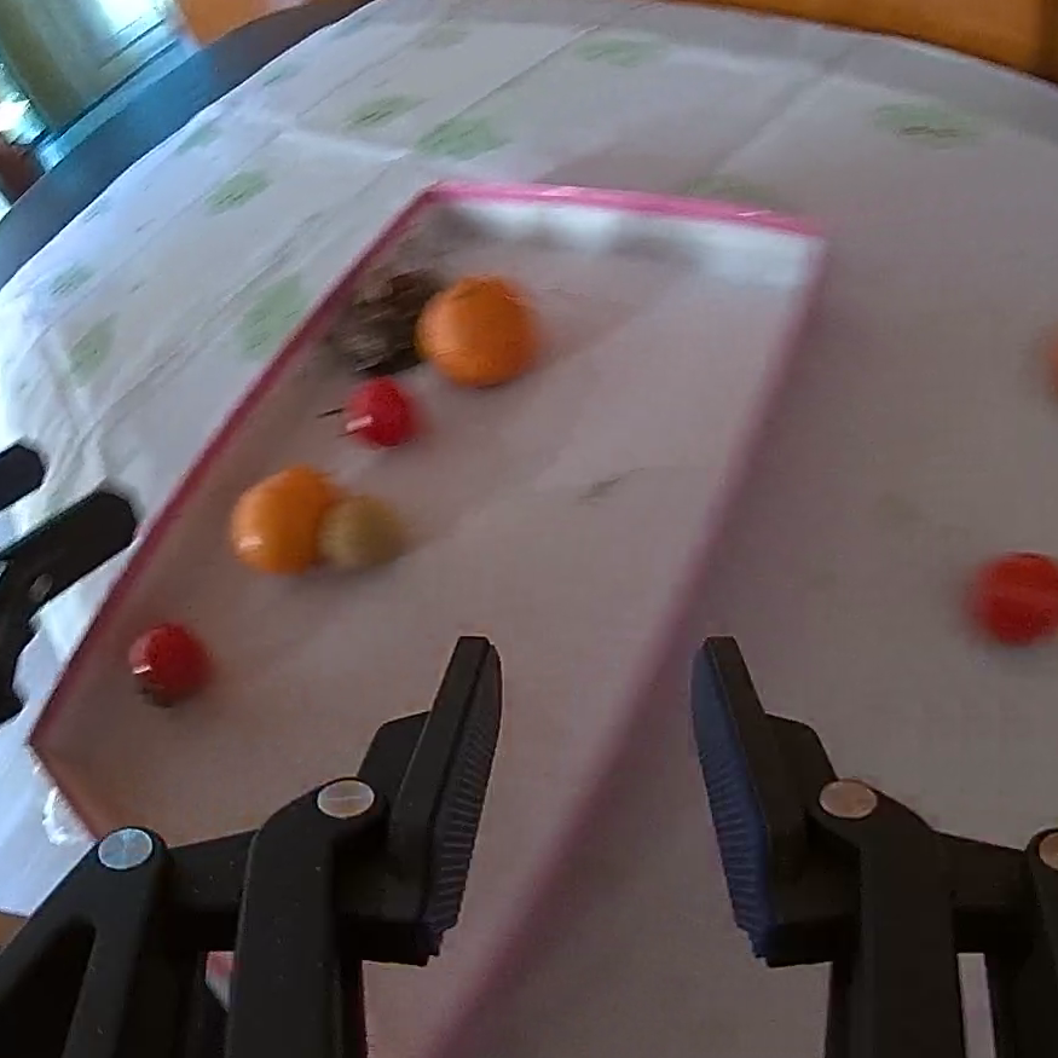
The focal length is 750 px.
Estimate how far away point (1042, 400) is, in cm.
22.5
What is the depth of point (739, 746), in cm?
9.1
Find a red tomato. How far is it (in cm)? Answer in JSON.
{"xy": [1023, 595], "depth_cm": 17.3}
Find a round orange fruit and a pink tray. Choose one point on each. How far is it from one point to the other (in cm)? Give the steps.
Round orange fruit: at (479, 328), depth ≈ 25.3 cm
Pink tray: at (560, 502), depth ≈ 23.8 cm
Offset across the image ≈ 6.6 cm
Depth offset = 25.3 - 23.8 = 1.5 cm
Straight-line distance = sqrt(offset across the image^2 + depth offset^2) = sqrt(6.6^2 + 1.5^2) = 6.8 cm
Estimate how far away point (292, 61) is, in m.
0.61
